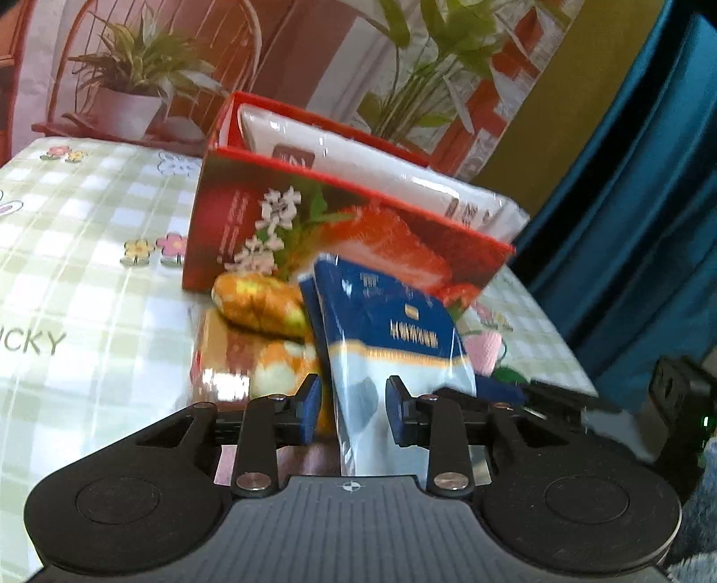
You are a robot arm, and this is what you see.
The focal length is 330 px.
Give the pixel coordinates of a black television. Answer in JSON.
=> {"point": null}
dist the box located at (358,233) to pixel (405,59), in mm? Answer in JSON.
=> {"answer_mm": 439}
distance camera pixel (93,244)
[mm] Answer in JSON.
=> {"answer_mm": 227}
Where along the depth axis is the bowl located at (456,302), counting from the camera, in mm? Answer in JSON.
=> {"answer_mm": null}
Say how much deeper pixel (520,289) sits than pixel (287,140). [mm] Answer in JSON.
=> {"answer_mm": 396}
